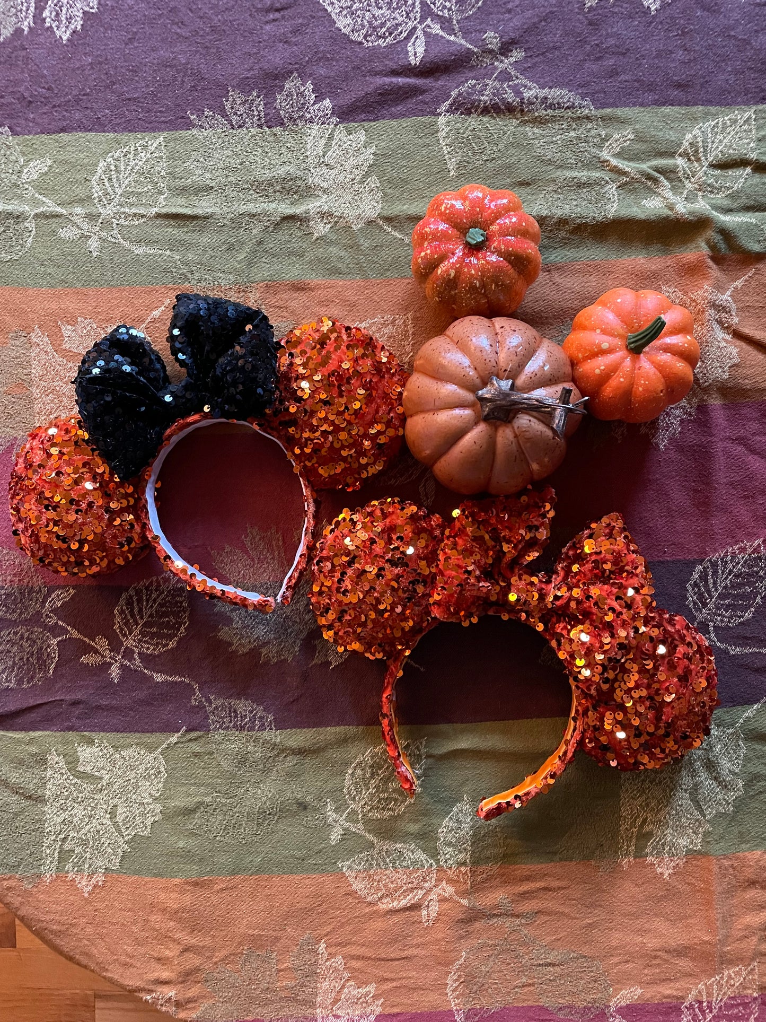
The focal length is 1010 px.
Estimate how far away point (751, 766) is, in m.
0.669
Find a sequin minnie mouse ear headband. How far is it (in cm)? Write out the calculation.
Pixel: (567, 607)
Endpoints: (322, 536), (714, 705)
Span in the image = sqrt((714 - 322)**2 + (705 - 536)**2) = 427 px
True span ~ 25.9 cm
Distance = focal length * true span / span in the image = 1010 * 25.9 / 427 = 61.3 cm
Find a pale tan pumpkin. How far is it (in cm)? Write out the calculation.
Pixel: (489, 405)
Endpoints: (469, 491), (512, 320)
Span in the image = sqrt((512 - 469)**2 + (491 - 320)**2) = 176 px
True span ~ 10.6 cm
Distance = focal length * true span / span in the image = 1010 * 10.6 / 176 = 60.8 cm
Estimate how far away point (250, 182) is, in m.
0.692
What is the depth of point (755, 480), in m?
0.679
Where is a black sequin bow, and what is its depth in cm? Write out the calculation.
Pixel: (146, 384)
Endpoints: (85, 423), (273, 329)
Span in the image = sqrt((273 - 85)**2 + (423 - 329)**2) = 210 px
True span ~ 12.8 cm
Distance = focal length * true span / span in the image = 1010 * 12.8 / 210 = 61.6 cm
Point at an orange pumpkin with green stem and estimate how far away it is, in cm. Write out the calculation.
Pixel: (632, 355)
Endpoints: (609, 418), (656, 291)
Span in the image = sqrt((656 - 609)**2 + (418 - 291)**2) = 135 px
True span ~ 8.3 cm
Distance = focal length * true span / span in the image = 1010 * 8.3 / 135 = 62.1 cm
